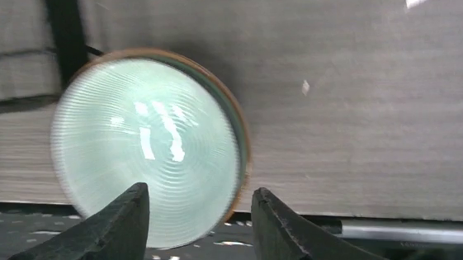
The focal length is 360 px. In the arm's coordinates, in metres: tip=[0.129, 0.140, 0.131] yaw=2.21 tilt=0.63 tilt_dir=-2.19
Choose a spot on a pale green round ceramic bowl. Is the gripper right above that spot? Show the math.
Pale green round ceramic bowl: pixel (148, 127)
Going straight down, the gripper lands at: (222, 157)
Offset right in the image ~ -0.056 m
Offset up in the image ~ 0.008 m
Image right, in the arm's axes = (cos(yaw), sin(yaw)) = (cos(2.21), sin(2.21)) = (-0.597, 0.803)
Image up, in the arm's axes = (-sin(yaw), cos(yaw)) = (-0.803, -0.597)
Move = offset right * image right + offset up * image up = -0.056 * (-0.597, 0.803) + 0.008 * (-0.803, -0.597) = (0.027, -0.050) m
New position = tip + move = (0.129, 0.140) + (0.027, -0.050) = (0.156, 0.090) m
Distance to move = sqrt(0.027**2 + (-0.050)**2) = 0.057 m
Lined up (within 0.02 m)? 0.057 >= 0.02, so no
